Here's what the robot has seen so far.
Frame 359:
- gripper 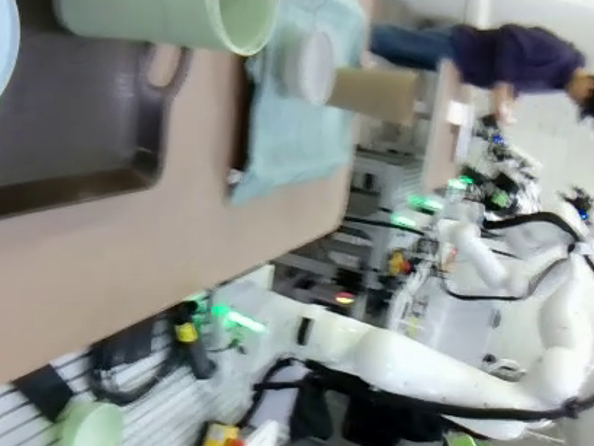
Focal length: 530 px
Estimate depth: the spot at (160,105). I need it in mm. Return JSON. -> {"result_mm": 529}
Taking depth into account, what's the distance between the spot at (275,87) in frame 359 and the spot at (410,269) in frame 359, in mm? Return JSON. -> {"result_mm": 1856}
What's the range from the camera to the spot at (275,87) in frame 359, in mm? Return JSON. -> {"result_mm": 734}
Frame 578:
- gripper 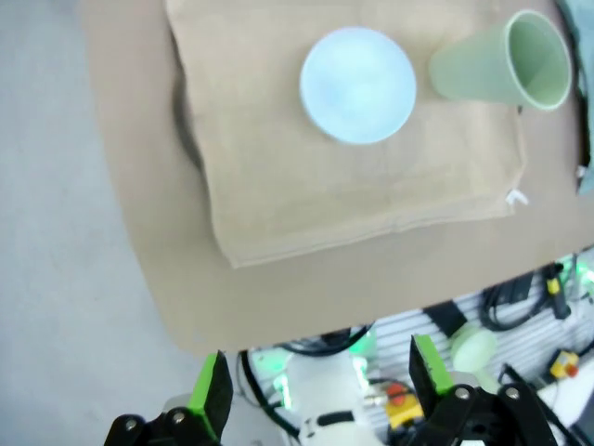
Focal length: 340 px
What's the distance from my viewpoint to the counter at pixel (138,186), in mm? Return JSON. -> {"result_mm": 342}
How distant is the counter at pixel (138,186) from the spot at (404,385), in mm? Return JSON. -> {"result_mm": 643}
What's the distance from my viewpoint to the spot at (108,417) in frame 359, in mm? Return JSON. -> {"result_mm": 705}
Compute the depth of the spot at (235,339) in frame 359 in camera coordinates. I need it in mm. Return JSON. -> {"result_mm": 1032}
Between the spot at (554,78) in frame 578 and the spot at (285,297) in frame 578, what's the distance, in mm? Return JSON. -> {"result_mm": 391}
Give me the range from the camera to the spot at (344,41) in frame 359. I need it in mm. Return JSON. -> {"result_mm": 904}
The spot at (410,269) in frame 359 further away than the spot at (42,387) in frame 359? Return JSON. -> {"result": true}
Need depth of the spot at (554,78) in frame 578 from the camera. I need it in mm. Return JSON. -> {"result_mm": 209}
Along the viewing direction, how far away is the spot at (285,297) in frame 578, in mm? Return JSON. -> {"result_mm": 427}
